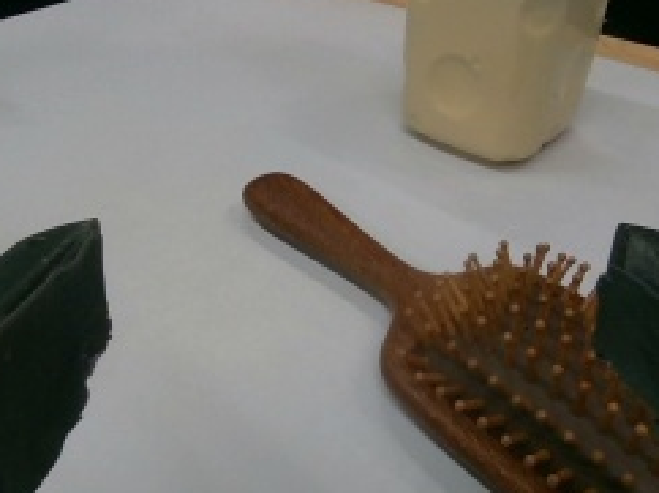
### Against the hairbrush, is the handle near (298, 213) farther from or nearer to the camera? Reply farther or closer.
farther

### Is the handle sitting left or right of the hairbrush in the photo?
left

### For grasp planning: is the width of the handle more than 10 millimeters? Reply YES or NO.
YES

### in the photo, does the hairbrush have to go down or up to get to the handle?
up

